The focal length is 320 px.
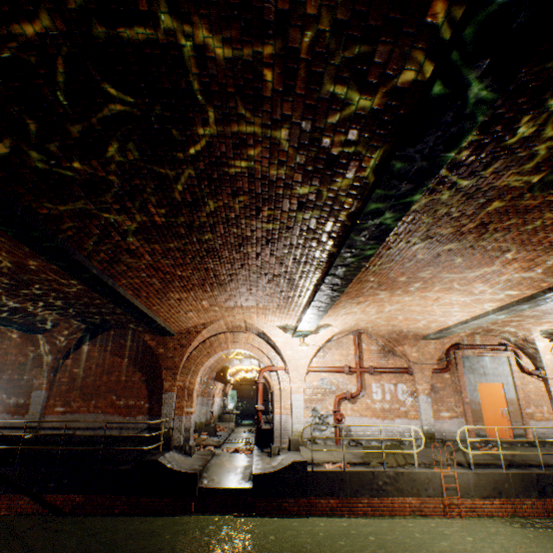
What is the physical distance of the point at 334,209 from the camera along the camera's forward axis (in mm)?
4416

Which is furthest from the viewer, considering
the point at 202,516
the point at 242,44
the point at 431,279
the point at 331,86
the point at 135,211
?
the point at 202,516

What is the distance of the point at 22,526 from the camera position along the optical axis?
8.64 meters

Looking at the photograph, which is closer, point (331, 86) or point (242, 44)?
point (242, 44)

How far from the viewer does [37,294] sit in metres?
8.79

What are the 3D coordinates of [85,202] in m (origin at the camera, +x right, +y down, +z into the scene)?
(-2.66, -1.02, 4.38)

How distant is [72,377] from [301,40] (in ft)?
46.2

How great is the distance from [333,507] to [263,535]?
2.23 meters

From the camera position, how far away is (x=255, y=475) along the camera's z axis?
30.9 ft

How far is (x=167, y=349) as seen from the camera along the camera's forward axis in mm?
12254

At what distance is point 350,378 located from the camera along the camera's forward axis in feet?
42.3

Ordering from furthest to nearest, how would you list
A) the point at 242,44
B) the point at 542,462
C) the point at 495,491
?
the point at 542,462, the point at 495,491, the point at 242,44

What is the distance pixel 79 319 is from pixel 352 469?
1067 centimetres

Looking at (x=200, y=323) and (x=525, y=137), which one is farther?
(x=200, y=323)

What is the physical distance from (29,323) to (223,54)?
1211cm

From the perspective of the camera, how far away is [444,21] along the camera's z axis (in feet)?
7.42

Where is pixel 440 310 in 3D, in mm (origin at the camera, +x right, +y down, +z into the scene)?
(4910, 1056, 9747)

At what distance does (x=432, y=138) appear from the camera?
2995 millimetres

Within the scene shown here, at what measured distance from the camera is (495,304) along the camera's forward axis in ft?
28.1

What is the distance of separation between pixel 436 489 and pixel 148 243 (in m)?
10.8

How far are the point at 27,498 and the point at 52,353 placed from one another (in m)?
4.96

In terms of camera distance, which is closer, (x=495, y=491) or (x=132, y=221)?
(x=132, y=221)

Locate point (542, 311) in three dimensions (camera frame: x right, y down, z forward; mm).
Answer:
(8379, 1145, 10379)
